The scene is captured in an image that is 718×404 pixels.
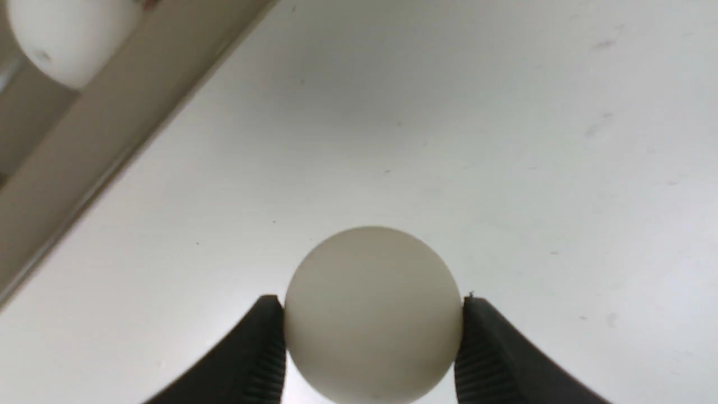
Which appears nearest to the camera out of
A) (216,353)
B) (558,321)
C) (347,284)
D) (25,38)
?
(216,353)

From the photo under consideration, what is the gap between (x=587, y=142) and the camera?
0.621 feet

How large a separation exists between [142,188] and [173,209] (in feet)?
0.043

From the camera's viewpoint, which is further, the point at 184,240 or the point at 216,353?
the point at 184,240

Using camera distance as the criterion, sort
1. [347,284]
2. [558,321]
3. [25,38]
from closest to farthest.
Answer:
[347,284] < [25,38] < [558,321]

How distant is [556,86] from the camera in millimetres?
183

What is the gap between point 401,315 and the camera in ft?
0.355

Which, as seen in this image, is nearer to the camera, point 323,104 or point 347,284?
point 347,284

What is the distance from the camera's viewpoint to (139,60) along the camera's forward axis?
0.171 m

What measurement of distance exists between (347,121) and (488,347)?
110mm

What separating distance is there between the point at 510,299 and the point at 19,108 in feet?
0.629

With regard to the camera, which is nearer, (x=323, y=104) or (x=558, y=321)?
(x=323, y=104)

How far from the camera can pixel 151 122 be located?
0.179 metres

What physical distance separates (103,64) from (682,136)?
0.208m

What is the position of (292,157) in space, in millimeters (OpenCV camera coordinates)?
(-25, -19, 185)

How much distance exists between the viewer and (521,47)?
7.03 inches

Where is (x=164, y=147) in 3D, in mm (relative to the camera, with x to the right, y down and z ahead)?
(-71, -22, 182)

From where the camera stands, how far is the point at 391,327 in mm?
108

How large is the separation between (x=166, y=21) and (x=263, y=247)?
0.085 meters

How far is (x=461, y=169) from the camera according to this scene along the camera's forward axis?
0.622 feet

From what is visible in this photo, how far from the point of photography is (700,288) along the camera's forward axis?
0.207 m

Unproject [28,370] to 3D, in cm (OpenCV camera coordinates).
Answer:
(-13.2, 6.4, 20.1)

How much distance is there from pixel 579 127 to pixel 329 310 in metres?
0.128
